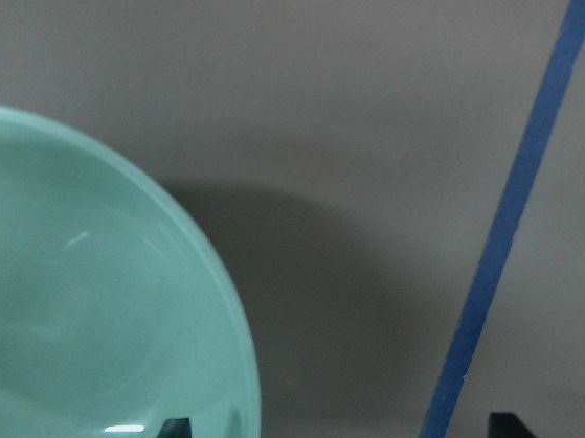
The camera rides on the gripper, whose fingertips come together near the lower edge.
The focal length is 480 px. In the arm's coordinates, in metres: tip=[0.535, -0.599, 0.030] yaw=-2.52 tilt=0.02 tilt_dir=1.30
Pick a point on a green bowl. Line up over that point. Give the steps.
Green bowl: at (66, 333)
Where the gripper would land: (332, 389)
Offset right in the image ≈ -0.100 m
Offset up in the image ≈ 0.026 m
Image right, in the arm's axes = (cos(yaw), sin(yaw)) = (cos(-2.52), sin(-2.52)) = (-0.813, -0.582)
Image up, in the arm's axes = (-sin(yaw), cos(yaw)) = (0.582, -0.813)
Move = offset right × image right + offset up × image up = -0.100 × (-0.813, -0.582) + 0.026 × (0.582, -0.813) = (0.096, 0.037) m
New position = tip + move = (0.535, -0.599) + (0.096, 0.037) = (0.631, -0.562) m
Distance to move = √(0.096² + 0.037²) = 0.103 m
Lined up already (within 0.02 m)? 0.103 ≥ 0.02, so no
